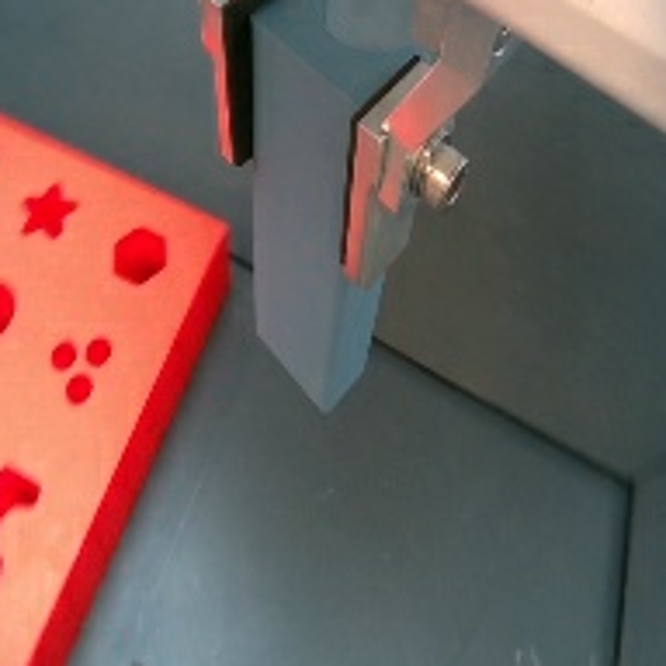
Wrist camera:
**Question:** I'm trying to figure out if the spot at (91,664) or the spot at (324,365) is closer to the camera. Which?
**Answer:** the spot at (324,365)

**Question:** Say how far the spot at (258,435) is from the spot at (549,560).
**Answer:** 18.8 centimeters

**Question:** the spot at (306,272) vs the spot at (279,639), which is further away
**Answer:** the spot at (279,639)

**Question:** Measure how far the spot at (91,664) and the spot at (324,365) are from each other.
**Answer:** 21.2 centimeters

